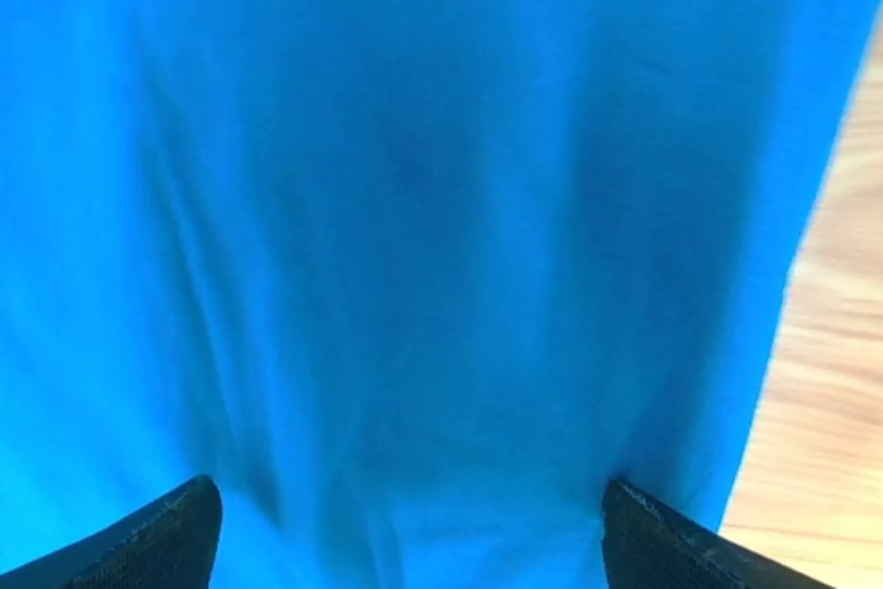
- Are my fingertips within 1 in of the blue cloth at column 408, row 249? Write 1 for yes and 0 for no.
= 0
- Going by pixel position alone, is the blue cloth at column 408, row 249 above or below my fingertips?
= above
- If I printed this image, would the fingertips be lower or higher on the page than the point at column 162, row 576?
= higher
